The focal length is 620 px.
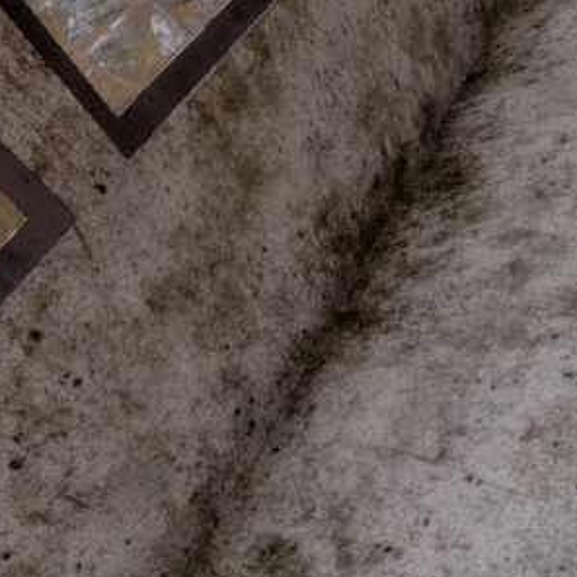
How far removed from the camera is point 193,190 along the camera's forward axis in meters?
1.80

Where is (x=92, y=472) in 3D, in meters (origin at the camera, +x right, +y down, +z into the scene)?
(-0.45, 0.44, 1.53)

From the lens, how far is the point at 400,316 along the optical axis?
202 centimetres

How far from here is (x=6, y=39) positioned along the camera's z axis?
4.90 ft

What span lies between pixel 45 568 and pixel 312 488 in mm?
651

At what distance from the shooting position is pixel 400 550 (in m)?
1.39

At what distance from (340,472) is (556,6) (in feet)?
8.36

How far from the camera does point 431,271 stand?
210 centimetres

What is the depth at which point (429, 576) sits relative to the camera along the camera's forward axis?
1.30 meters

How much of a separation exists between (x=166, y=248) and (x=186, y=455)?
1.78 ft

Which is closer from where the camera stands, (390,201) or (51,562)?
(51,562)

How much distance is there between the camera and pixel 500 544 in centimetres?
126

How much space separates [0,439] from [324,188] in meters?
1.25

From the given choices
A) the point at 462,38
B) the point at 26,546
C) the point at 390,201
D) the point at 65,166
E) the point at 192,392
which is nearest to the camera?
the point at 26,546

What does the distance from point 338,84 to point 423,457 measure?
1.34m

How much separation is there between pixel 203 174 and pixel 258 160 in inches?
8.5

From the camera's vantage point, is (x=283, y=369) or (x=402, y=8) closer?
(x=283, y=369)

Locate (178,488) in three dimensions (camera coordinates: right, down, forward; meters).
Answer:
(-0.29, 0.54, 1.69)

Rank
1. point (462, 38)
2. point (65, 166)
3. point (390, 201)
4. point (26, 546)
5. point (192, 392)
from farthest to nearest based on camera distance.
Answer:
1. point (462, 38)
2. point (390, 201)
3. point (192, 392)
4. point (65, 166)
5. point (26, 546)

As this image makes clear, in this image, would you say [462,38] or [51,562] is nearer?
[51,562]

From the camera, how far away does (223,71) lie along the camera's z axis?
6.25 feet

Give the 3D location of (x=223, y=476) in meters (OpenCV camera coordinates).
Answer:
(-0.18, 0.55, 1.80)

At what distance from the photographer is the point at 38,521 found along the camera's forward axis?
1427mm
